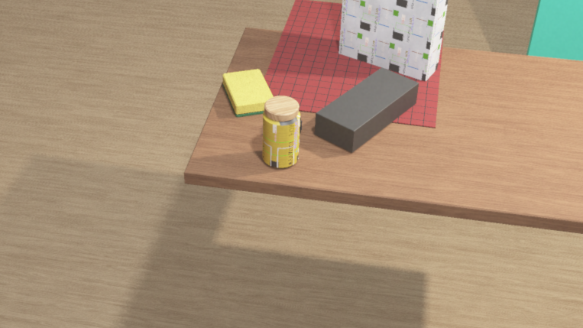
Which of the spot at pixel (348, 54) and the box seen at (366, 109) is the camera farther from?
The spot at pixel (348, 54)
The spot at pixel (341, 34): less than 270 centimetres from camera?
Yes
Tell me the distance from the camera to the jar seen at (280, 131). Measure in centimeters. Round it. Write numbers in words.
One hundred thirty-seven centimetres
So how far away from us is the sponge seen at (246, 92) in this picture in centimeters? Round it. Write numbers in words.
One hundred fifty-five centimetres
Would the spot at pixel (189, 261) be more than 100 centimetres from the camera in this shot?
Yes
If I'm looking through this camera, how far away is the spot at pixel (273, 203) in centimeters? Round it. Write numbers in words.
Two hundred forty-nine centimetres
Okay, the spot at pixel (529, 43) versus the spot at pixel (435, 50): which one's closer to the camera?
The spot at pixel (435, 50)
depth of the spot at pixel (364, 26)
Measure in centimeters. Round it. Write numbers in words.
One hundred sixty-five centimetres
